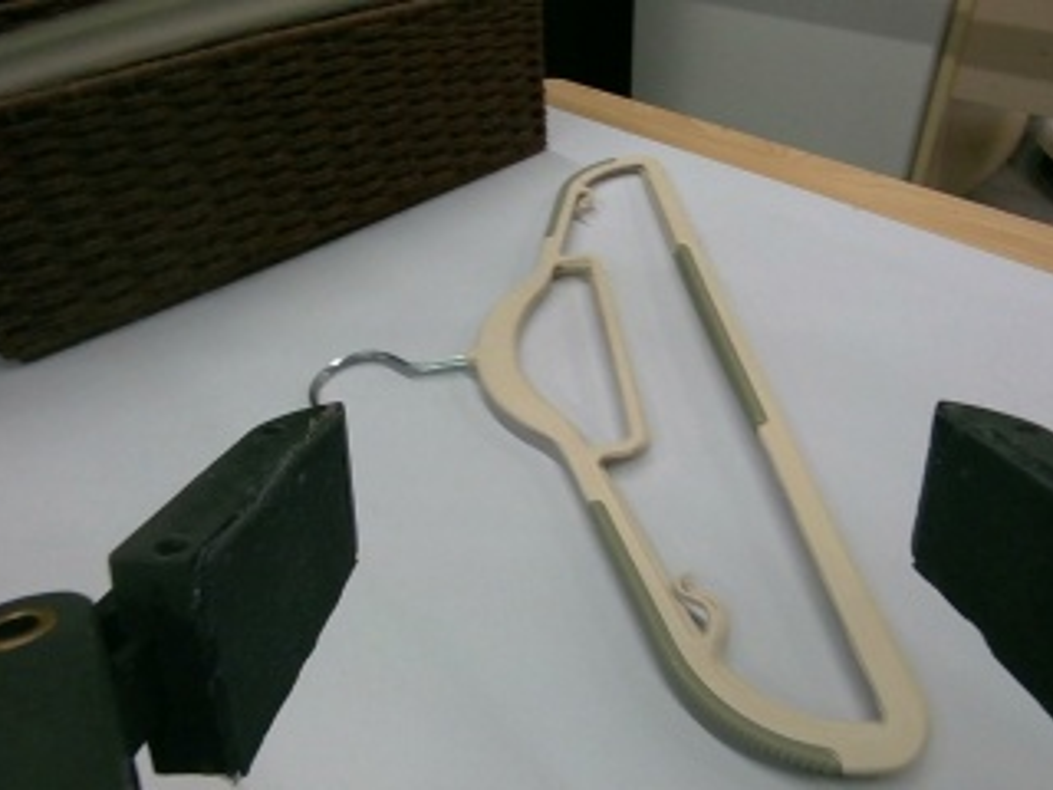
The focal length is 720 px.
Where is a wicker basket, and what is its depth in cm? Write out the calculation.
Location: (120, 189)
Edge pixels: (195, 49), (263, 266)
Size in pixels = sqrt((263 - 195)^2 + (266 - 49)^2) = 227 px
Physical size ≈ 12.1 cm
Distance = focal length * physical size / size in pixels = 720 * 12.1 / 227 = 38.4 cm
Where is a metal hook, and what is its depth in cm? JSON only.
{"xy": [366, 357], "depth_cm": 36.6}
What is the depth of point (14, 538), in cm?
29.3
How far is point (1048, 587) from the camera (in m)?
0.077
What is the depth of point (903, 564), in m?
0.256
